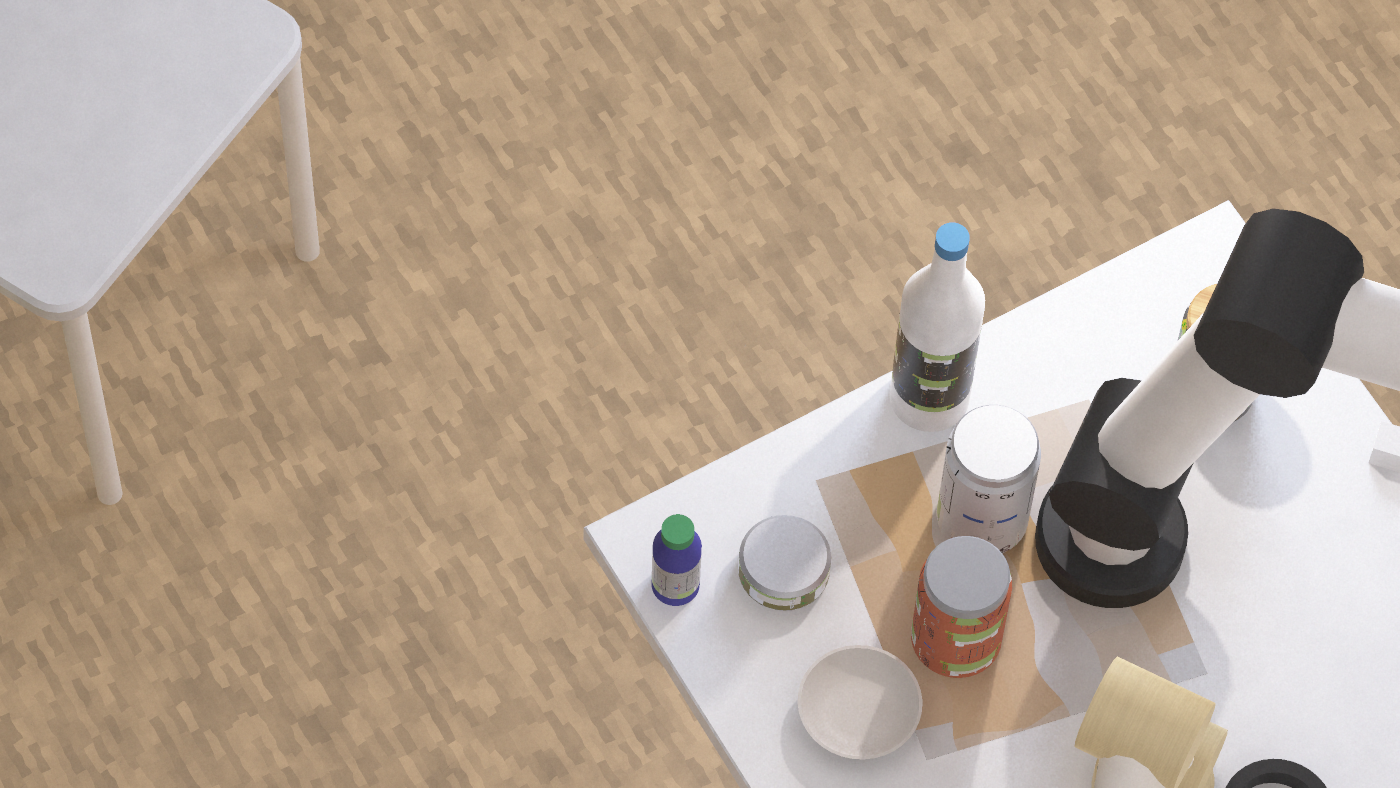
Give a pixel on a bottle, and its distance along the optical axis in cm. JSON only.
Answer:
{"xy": [938, 337], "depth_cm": 410.1}

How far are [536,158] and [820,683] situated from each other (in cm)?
133.4

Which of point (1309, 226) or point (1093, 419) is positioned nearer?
point (1309, 226)

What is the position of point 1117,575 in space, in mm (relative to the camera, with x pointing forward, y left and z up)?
(4158, -384, -167)

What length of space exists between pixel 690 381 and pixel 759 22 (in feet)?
1.622

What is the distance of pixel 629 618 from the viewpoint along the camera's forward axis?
5.031m

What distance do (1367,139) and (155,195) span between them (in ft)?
4.894

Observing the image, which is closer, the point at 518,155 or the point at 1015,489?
the point at 1015,489

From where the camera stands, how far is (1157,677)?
3724mm

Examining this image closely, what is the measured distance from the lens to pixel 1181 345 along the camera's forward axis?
3.840 metres

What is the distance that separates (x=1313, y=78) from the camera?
5.386 meters

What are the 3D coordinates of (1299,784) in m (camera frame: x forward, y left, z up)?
(4.087, -0.541, -0.353)

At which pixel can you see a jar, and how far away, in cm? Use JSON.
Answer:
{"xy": [989, 476], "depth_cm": 407.0}

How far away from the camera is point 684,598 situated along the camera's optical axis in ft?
13.652

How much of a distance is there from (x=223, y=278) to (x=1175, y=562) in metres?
1.474

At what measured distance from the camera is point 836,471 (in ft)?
13.916

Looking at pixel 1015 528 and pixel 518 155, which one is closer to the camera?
pixel 1015 528

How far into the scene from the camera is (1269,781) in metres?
4.099

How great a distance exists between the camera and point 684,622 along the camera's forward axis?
416.4 cm
